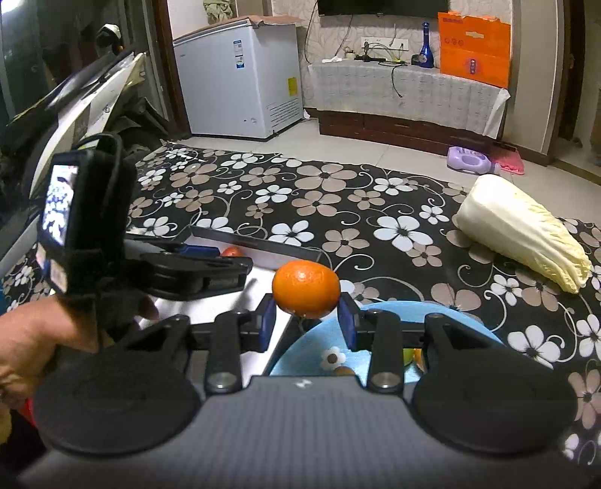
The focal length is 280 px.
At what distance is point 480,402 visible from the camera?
41 mm

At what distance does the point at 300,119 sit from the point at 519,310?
222.1 cm

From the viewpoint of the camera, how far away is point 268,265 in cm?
30.5

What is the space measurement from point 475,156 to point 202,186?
1.460 metres

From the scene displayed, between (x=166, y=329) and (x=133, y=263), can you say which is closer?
(x=166, y=329)

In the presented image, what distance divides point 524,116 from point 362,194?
6.034 ft

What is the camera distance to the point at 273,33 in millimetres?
1521

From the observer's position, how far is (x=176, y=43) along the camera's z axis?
1.637 meters

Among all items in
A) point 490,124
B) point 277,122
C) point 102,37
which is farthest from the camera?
point 277,122

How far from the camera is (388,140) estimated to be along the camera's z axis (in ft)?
5.409

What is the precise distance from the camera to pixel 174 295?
0.492 feet

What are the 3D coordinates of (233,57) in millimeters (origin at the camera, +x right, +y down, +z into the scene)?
(-463, -1137, 1528)

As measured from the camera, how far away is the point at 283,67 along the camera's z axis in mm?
1746

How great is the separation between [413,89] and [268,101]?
3.112 ft

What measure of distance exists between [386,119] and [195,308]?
1.627 metres

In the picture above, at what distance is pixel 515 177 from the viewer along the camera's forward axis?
130.5 centimetres

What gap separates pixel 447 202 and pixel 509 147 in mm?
1736

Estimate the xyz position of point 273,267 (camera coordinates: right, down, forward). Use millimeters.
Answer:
(-34, 39, 305)

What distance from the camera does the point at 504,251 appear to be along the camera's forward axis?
0.273m

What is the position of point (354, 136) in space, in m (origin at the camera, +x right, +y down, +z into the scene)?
(0.331, -0.632, 1.770)

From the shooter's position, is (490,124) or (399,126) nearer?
(490,124)

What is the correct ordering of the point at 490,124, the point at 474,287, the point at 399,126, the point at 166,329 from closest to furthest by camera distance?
the point at 166,329, the point at 474,287, the point at 490,124, the point at 399,126

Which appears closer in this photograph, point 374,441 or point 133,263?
point 374,441
